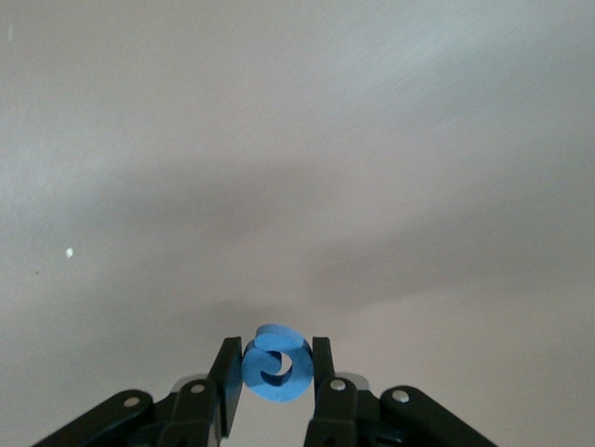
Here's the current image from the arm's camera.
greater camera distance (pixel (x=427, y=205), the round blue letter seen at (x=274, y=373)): pixel (x=427, y=205)
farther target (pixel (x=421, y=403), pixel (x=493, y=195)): pixel (x=493, y=195)
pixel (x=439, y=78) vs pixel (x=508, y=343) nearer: pixel (x=439, y=78)
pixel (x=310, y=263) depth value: 21.4 centimeters
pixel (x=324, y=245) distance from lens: 21.1 centimeters
